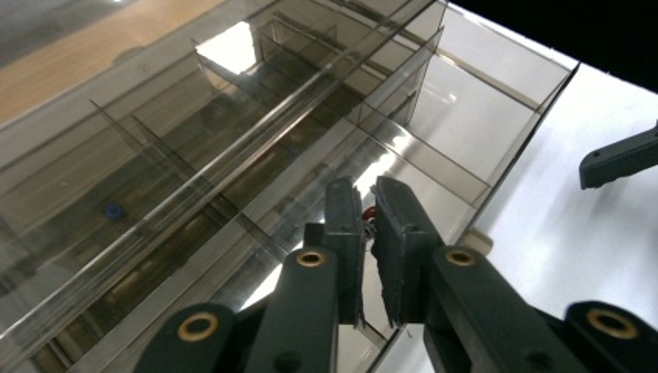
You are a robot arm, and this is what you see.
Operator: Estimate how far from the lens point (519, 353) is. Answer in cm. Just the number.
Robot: 4.8
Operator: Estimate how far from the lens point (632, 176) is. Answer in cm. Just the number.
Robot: 23.9
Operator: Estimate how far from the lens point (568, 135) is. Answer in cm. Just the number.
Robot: 25.7
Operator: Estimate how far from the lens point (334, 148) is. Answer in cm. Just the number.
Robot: 16.9
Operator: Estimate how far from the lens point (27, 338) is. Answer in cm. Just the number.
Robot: 8.9
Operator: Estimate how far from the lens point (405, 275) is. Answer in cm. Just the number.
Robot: 7.7
